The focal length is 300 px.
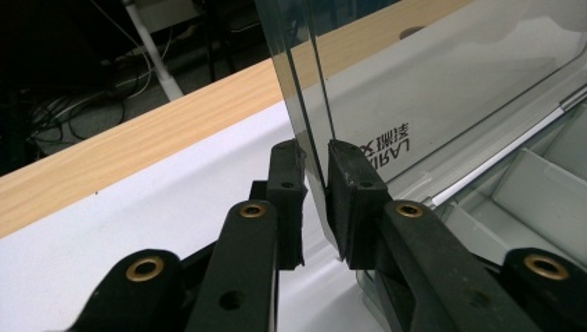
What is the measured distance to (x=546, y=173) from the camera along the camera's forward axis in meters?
0.13

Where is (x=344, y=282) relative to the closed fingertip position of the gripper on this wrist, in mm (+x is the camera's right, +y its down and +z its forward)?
(15, 52, 37)

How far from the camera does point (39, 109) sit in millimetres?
1421

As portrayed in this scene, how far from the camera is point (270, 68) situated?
1.052 ft

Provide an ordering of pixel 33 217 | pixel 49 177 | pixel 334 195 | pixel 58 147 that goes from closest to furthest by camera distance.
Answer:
pixel 334 195 < pixel 33 217 < pixel 49 177 < pixel 58 147

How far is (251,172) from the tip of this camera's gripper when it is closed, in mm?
99

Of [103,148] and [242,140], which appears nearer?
[242,140]

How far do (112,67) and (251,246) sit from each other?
6.106ft

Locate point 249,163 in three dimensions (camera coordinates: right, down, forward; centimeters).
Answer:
(-2.9, -0.1, 20.9)

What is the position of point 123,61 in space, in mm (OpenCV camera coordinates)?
(-890, -550, 1574)

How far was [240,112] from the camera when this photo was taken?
0.28 metres

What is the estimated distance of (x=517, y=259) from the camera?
6.0cm

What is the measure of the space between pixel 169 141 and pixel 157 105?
1231 millimetres

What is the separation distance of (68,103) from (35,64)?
0.649ft

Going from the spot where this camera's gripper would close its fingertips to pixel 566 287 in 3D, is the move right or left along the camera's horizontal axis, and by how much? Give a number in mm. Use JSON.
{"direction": "right", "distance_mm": 39}

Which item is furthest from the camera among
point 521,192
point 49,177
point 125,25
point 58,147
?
point 125,25

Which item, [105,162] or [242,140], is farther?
[105,162]

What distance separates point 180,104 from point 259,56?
1.37 metres

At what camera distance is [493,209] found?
0.16 metres

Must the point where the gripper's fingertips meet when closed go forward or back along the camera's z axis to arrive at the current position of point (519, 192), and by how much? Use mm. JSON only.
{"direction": "forward", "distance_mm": 36}

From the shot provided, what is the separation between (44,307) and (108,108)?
1.46 metres

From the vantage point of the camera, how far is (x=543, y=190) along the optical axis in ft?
0.45

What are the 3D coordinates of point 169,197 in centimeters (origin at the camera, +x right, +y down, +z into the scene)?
(-8.1, 2.1, 19.8)

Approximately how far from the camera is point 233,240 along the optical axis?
6.3 cm

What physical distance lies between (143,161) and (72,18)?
147.3 centimetres

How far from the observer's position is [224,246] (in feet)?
0.20

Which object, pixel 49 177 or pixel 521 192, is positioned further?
pixel 49 177
